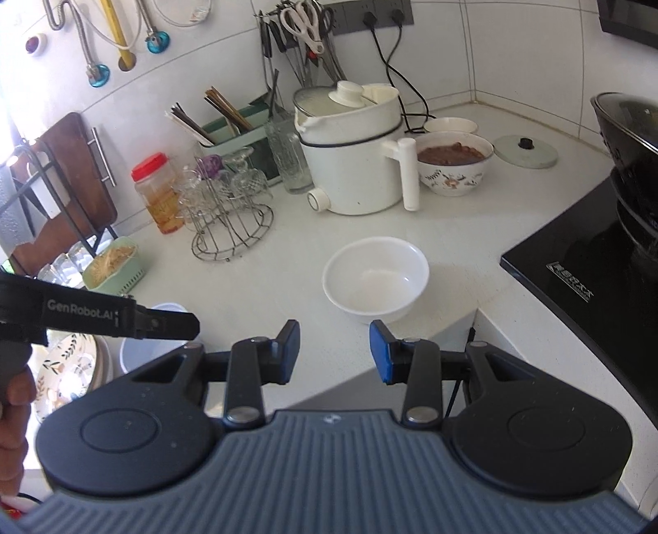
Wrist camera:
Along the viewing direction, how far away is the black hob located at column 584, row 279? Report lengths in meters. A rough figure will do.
0.28 meters.
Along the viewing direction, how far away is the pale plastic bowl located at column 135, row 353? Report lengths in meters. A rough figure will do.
0.33 meters.
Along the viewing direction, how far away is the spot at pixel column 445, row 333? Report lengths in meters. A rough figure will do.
0.31 meters.
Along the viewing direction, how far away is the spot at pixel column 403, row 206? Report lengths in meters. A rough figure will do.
0.49 meters.
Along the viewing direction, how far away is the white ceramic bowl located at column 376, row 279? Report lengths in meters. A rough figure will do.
0.38 meters.
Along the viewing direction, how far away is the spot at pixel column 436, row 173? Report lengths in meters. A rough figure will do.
0.44 meters.
